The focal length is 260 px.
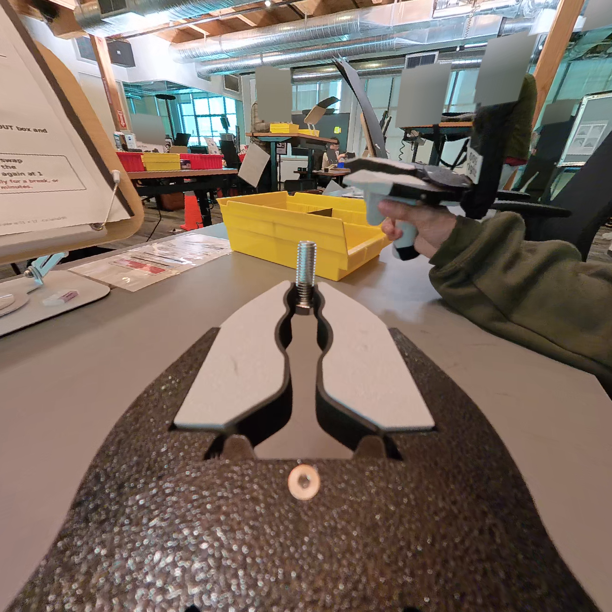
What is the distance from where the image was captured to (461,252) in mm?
314

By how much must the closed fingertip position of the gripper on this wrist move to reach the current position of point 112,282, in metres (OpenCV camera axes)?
(-0.301, -0.025, 0.256)

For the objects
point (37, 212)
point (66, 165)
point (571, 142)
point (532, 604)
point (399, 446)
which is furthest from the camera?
point (571, 142)

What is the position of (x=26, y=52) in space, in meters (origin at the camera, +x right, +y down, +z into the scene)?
(-0.304, -0.277, 0.280)

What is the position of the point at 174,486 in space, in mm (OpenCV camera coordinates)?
(-25, 34, 48)

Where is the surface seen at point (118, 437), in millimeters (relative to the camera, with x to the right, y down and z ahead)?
(-44, 31, 60)

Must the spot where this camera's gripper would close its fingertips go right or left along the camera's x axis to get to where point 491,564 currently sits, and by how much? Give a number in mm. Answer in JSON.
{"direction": "right", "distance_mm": 29}

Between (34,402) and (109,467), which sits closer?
(109,467)

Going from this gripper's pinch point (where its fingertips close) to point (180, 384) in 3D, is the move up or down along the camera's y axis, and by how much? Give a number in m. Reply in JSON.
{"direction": "down", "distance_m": 0.033}

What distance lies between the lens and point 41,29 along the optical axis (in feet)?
16.153

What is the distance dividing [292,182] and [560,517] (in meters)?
4.086

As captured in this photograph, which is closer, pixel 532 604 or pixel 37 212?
pixel 532 604

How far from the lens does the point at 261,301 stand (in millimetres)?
109

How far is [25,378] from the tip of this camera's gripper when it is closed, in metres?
0.274

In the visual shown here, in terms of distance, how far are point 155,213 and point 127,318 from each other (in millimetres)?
4774

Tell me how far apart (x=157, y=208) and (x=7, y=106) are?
495.7cm

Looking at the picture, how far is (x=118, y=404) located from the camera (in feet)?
0.681

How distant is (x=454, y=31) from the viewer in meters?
4.351

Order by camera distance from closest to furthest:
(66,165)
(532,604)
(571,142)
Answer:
(532,604) < (66,165) < (571,142)

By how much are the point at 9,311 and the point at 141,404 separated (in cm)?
39.5

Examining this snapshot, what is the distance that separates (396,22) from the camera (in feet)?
13.835

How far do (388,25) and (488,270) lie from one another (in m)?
6.190

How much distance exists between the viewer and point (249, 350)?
0.084 meters

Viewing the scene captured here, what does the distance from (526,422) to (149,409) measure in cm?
26.2

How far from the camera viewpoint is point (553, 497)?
157 millimetres

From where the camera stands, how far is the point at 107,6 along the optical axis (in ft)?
12.168

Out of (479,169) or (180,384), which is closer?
(180,384)
